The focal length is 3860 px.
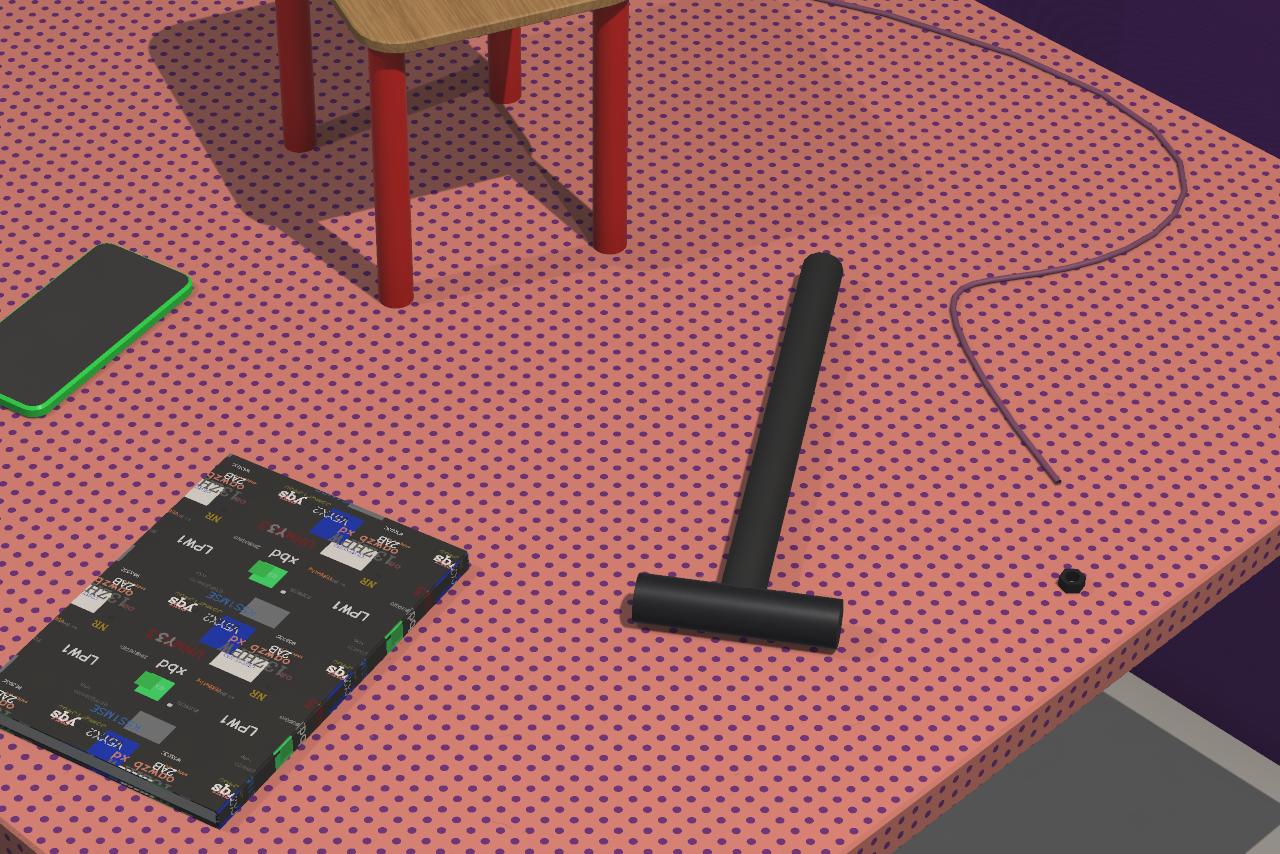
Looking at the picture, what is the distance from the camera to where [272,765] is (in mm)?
1976

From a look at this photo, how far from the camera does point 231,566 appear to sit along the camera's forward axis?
2.083m

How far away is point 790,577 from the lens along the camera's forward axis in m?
2.099

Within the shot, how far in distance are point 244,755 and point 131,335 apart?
1.194 feet

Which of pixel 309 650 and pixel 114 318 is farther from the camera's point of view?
pixel 114 318

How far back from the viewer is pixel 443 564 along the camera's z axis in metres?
2.086

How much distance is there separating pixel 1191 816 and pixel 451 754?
45.12 inches

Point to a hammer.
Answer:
(764, 501)

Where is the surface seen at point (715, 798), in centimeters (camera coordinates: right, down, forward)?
(3.9, 18.9, 196.9)

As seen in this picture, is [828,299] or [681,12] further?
[681,12]

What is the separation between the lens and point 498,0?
2182mm

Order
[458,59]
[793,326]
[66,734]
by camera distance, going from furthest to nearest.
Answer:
[458,59], [793,326], [66,734]

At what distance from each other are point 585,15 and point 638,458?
44.8 centimetres

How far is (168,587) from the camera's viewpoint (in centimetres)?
207.0

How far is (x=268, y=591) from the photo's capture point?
206.8 centimetres

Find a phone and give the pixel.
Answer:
(82, 324)

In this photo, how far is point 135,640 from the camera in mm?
2038

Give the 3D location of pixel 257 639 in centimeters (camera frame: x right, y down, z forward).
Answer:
(-20.2, 11.2, 203.9)

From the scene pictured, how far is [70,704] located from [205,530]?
14.9 cm
